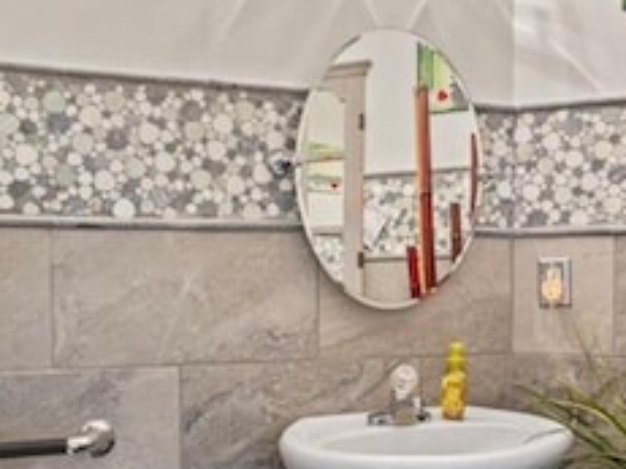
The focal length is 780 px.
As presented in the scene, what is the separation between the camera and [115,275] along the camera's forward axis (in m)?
1.65

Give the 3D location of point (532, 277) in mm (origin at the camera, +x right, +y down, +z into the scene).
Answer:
(560, 117, 1972)

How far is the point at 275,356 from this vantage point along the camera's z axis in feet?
5.77

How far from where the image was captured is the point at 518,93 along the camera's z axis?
205 cm

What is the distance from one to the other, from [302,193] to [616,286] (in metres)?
0.79

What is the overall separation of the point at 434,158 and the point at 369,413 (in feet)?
2.12

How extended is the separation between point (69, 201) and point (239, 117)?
0.42 m

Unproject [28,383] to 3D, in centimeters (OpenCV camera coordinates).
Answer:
(-58, 31, 157)

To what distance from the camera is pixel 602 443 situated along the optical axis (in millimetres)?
1538

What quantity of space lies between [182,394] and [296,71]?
0.78 metres

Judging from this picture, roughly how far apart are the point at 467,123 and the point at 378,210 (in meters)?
0.34

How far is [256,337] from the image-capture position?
175cm

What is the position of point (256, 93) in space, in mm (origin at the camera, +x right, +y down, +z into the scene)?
(-128, -312, 1808)

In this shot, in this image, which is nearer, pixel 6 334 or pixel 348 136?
pixel 6 334

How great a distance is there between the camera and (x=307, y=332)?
1.79m

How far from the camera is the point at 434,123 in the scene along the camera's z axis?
1952 millimetres

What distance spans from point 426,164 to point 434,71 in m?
0.23

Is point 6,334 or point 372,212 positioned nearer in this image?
point 6,334

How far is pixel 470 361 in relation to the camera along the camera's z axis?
1933 millimetres

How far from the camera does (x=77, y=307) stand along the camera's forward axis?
162 cm

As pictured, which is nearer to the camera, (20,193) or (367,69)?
(20,193)
